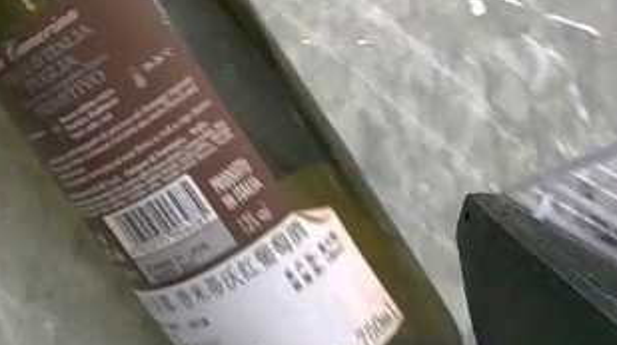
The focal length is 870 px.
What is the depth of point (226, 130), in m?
0.22
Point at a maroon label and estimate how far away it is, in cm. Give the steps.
Location: (90, 72)
Opposite edges: (45, 7), (222, 256)
Span in the image = √((222 - 45)² + (256 - 7)²) = 305 px
True span ≈ 7.7 cm
Depth = focal length × true span / span in the image = 870 × 7.7 / 305 = 22.0 cm
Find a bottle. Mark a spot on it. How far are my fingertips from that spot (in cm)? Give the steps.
Where the fingertips would meet: pixel (199, 216), depth ≈ 14.9 cm
Bottle: pixel (150, 92), depth ≈ 21.5 cm
Ahead = object depth - fingertip depth = 21.5 - 14.9 = 6.6 cm
Right of the fingertips ≈ -1.5 cm
Down from the fingertips ≈ -2.2 cm
Total distance = √(ahead² + right² + down²) = √(6.6² + (-1.5)² + (-2.2)²) = 7.1 cm
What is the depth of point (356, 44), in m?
0.36
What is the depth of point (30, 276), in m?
0.29
